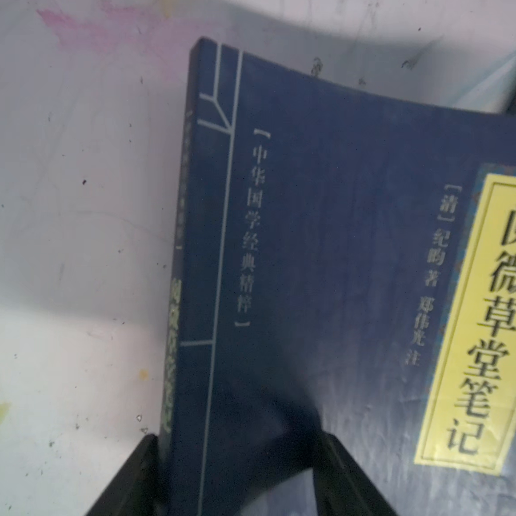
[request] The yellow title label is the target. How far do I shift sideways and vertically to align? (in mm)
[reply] The horizontal and vertical correction to target the yellow title label is 84mm to the right and 30mm up.
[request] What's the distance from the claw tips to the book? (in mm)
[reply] The distance separating the book from the fingertips is 58mm.
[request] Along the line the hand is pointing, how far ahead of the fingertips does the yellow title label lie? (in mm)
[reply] In the pointing direction, the distance still to close between the jaws and the yellow title label is 14mm.
